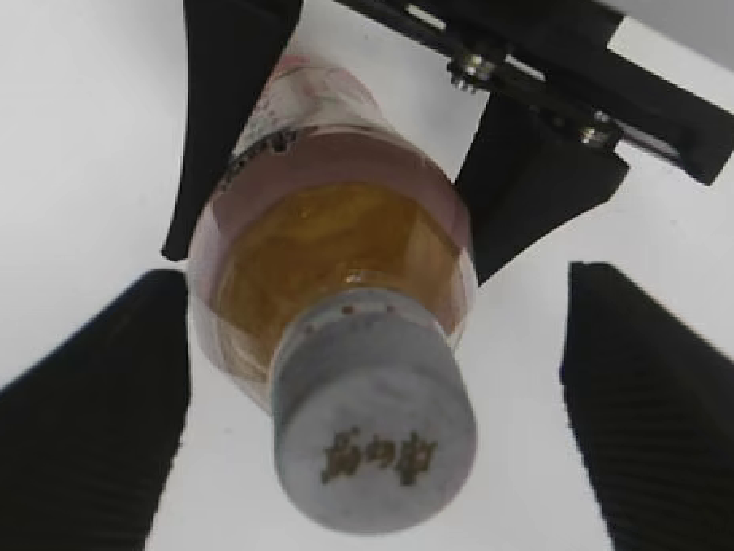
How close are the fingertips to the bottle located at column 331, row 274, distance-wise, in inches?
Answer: 0.5 in.
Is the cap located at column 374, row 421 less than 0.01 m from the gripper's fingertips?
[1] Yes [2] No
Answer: 2
